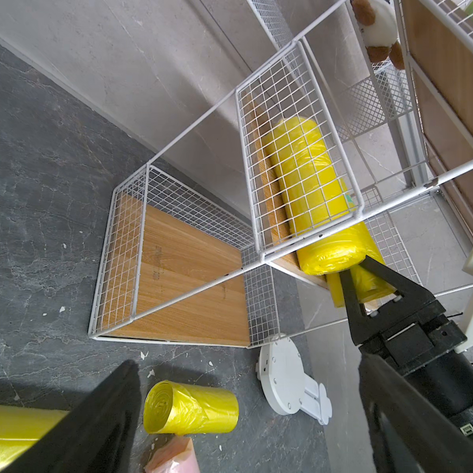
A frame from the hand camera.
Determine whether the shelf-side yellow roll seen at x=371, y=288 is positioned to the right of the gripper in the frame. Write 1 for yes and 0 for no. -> 1
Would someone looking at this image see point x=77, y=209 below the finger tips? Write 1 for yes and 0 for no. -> 0
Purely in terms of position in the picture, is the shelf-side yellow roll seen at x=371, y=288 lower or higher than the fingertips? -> higher
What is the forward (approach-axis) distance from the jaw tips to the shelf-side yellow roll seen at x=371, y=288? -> 4.2 in
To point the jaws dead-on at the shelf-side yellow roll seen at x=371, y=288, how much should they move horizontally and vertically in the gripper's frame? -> 3.8 in to the right / 2.0 in down
